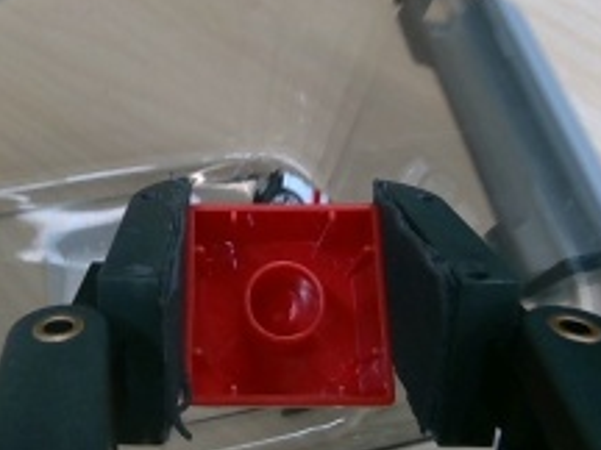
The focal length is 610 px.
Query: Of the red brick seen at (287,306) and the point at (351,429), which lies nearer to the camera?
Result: The red brick seen at (287,306) is nearer the lens.
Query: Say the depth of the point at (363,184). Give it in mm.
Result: About 236 mm.
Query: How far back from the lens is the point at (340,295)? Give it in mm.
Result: 97 mm from the camera.
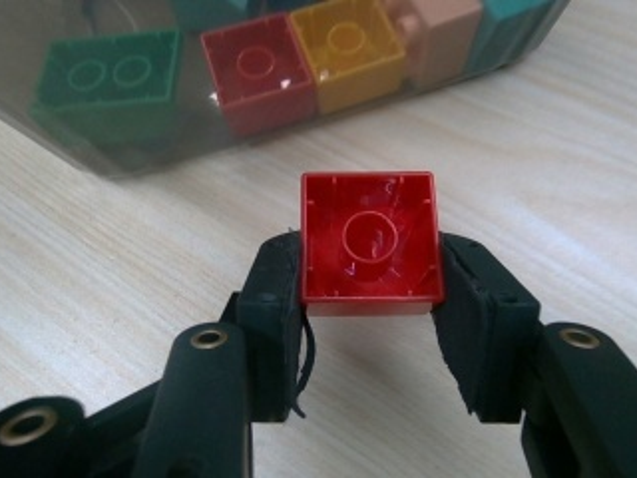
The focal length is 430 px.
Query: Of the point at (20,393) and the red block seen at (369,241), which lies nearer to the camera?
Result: The red block seen at (369,241) is nearer the lens.
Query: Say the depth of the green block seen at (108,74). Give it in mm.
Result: About 115 mm.
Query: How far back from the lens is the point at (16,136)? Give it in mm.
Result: 178 mm from the camera.
